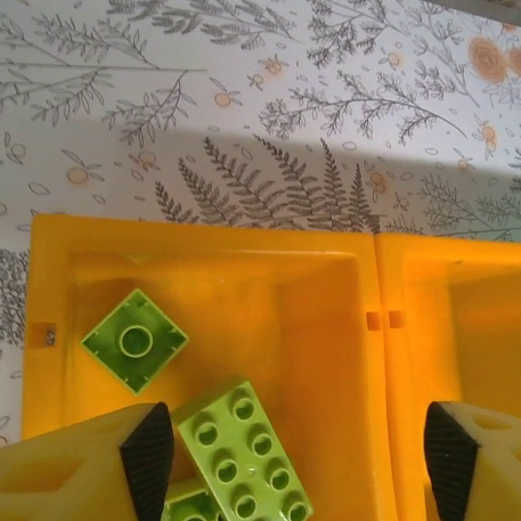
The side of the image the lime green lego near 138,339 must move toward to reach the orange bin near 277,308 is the right.
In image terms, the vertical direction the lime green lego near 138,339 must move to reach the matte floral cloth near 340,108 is up.
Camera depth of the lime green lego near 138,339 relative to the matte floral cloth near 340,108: closer.
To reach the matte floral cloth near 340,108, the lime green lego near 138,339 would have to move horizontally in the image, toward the right.
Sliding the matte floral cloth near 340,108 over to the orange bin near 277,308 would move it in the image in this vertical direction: down.
